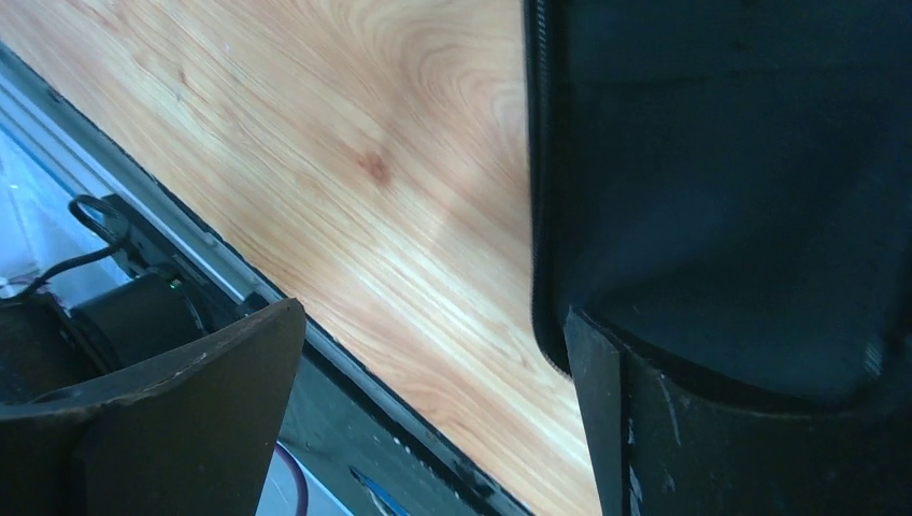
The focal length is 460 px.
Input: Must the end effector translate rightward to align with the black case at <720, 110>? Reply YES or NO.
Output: YES.
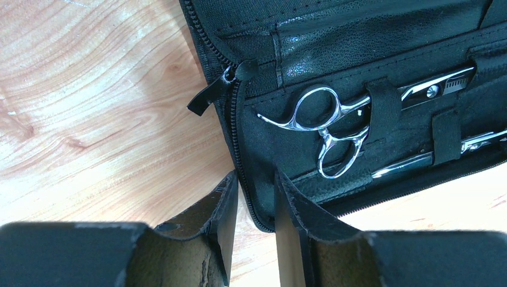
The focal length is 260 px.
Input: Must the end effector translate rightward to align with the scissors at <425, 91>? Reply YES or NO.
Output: YES.
